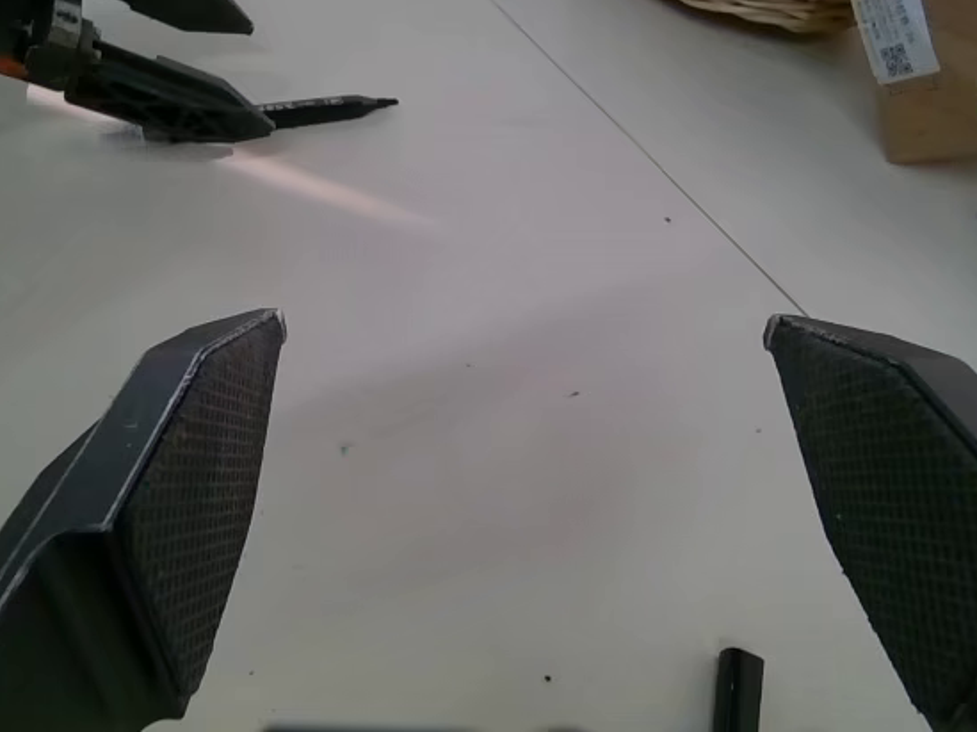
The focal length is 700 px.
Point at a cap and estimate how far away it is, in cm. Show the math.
Pixel: (735, 688)
Edges: (713, 689), (759, 692)
Apparent size = √((759 − 713)² + (692 − 689)²) = 46 px
Physical size ≈ 1.2 cm
Depth = focal length × physical size / apparent size = 700 × 1.2 / 46 = 18.3 cm
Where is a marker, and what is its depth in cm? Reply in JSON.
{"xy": [331, 107], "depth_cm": 32.8}
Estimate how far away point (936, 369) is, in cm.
7.2
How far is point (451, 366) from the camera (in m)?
0.253
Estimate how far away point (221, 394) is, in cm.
7.9
